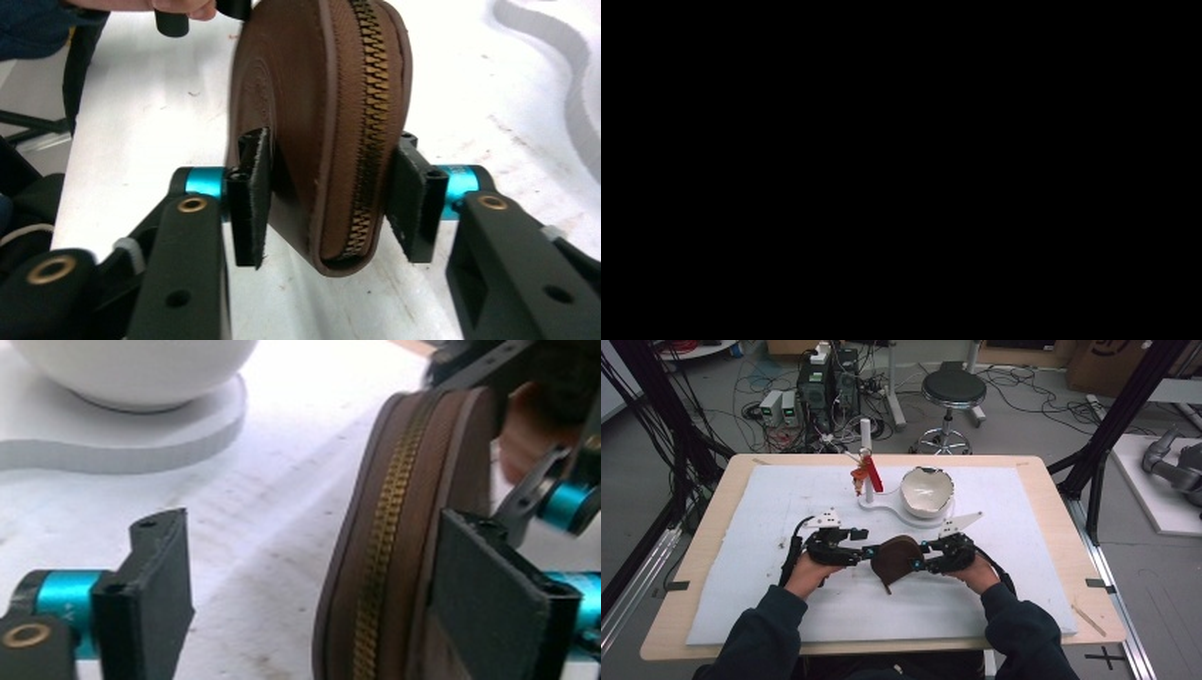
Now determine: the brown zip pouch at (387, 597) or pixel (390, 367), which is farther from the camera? pixel (390, 367)
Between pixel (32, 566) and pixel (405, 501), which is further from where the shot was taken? pixel (32, 566)
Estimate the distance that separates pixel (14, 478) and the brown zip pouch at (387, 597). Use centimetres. 17.7
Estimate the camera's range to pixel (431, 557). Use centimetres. 10.9
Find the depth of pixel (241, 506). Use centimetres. 23.9
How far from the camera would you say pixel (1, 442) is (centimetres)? 20.3
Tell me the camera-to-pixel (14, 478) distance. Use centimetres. 20.7
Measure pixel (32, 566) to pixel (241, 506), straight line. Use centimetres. 9.9
